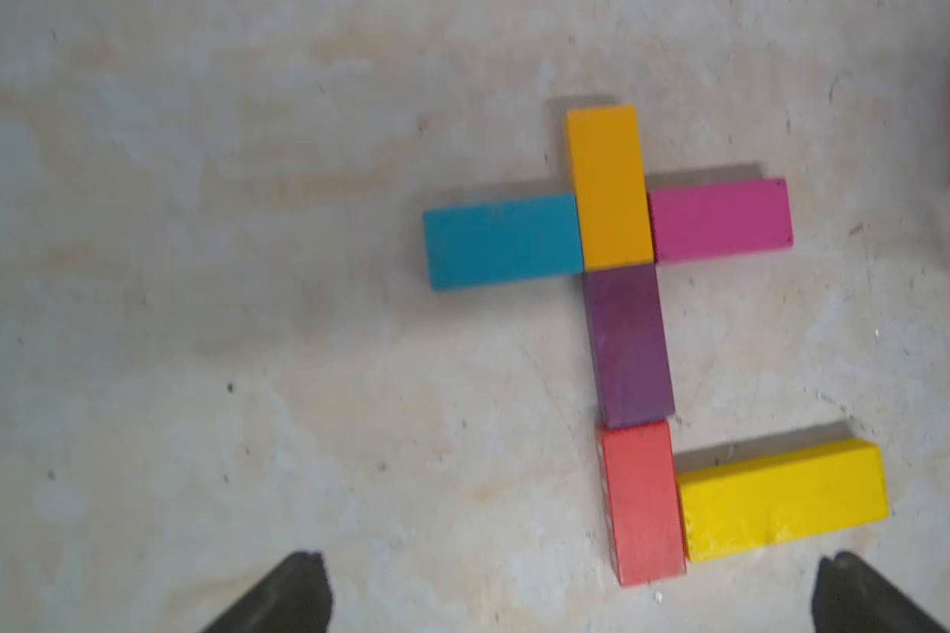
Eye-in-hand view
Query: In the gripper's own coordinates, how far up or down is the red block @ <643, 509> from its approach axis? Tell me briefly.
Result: It's 0.082 m down.
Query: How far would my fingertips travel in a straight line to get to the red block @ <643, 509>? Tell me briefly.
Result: The red block @ <643, 509> sits 0.119 m from the gripper's fingertips.
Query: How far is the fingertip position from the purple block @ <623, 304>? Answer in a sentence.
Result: The distance from the fingertips to the purple block @ <623, 304> is 0.120 m.
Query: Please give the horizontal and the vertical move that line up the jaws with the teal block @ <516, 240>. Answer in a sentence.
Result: Lining up the fingers on the teal block @ <516, 240> means moving them 0.014 m left and 0.007 m up.
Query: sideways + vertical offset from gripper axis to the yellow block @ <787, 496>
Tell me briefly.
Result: Move the gripper 0.095 m right and 0.084 m down.
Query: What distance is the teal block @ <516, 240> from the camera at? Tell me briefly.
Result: The scene depth at the teal block @ <516, 240> is 0.200 m.
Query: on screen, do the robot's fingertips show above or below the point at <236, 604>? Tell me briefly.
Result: The robot's fingertips appear above the point at <236, 604> in the 2D image.
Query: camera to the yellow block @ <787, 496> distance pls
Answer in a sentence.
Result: The z-distance from the camera to the yellow block @ <787, 496> is 0.210 m.
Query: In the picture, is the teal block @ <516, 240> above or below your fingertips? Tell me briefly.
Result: In the picture, the teal block @ <516, 240> is above the fingertips.
